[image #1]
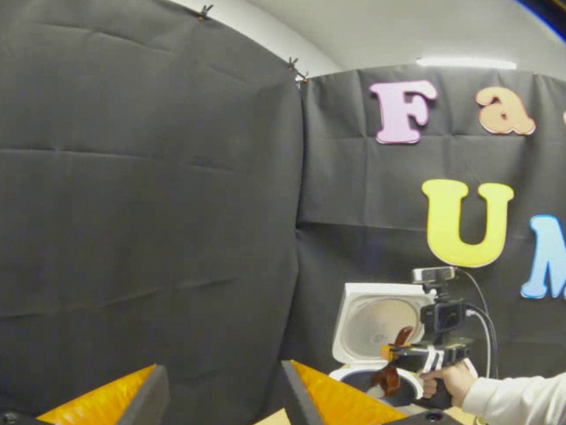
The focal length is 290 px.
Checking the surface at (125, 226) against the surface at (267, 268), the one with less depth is the surface at (125, 226).
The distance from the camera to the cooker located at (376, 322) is 670mm.
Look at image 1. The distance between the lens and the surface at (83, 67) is 493mm.
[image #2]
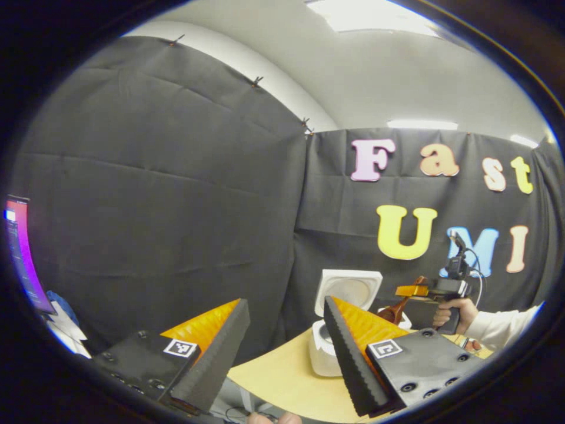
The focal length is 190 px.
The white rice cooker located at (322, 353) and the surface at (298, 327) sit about 815mm from each other.
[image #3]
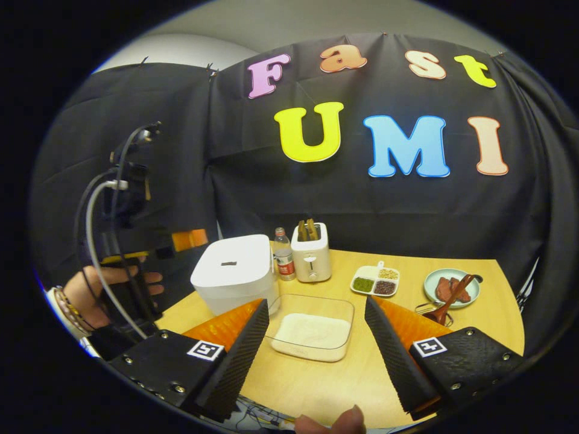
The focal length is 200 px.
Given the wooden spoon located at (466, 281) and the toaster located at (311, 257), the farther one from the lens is the toaster.
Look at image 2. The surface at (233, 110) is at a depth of 810mm.
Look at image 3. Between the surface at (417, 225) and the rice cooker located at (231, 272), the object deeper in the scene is the surface at (417, 225).
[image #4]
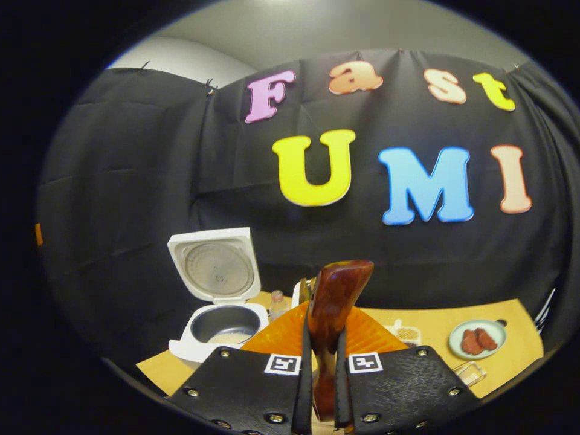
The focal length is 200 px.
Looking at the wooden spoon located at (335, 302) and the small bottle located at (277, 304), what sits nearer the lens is the wooden spoon.
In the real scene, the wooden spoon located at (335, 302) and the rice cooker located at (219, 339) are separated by 579mm, point to point.
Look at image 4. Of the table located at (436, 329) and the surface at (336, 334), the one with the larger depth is the table located at (436, 329).
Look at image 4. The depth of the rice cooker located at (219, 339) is 450mm.
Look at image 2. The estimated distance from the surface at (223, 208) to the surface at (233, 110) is 569mm.
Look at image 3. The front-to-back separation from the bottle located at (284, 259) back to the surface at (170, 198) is 390mm.
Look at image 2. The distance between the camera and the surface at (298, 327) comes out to 1133mm.
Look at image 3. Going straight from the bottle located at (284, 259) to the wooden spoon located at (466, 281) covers 551mm.
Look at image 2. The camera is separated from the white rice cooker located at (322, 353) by 442mm.
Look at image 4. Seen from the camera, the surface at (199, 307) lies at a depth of 964mm.
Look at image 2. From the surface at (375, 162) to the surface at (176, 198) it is 1174mm.
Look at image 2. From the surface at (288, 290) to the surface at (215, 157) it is 1072mm.
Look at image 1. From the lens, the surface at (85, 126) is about 522mm away.
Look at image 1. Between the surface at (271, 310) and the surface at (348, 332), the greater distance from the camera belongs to the surface at (271, 310).
